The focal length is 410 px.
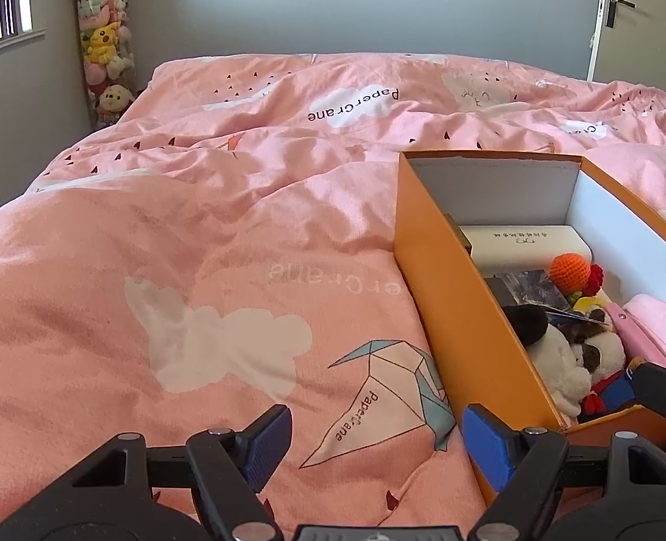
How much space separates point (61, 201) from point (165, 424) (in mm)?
207

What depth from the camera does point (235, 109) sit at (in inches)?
27.90

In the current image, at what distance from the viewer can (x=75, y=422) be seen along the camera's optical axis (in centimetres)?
17.3

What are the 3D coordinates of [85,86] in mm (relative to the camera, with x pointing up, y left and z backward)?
(882, 1159, -1542)

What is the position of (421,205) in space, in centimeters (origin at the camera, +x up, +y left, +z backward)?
(4.8, -6.4, -29.8)

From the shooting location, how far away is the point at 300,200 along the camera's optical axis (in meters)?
0.447

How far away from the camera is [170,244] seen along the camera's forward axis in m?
0.361

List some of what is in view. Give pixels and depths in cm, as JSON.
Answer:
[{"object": "pink duvet", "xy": [208, 275], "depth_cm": 35.4}]

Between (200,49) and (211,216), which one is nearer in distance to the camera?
(211,216)

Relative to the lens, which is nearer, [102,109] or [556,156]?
[556,156]

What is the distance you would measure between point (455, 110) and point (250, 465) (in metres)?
0.824

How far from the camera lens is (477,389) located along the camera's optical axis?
0.703 feet

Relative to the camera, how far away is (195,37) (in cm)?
162.0

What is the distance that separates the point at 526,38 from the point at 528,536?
6.898 feet

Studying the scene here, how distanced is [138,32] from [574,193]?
197.6 cm

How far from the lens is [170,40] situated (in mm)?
1612

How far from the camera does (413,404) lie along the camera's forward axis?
25.3 cm
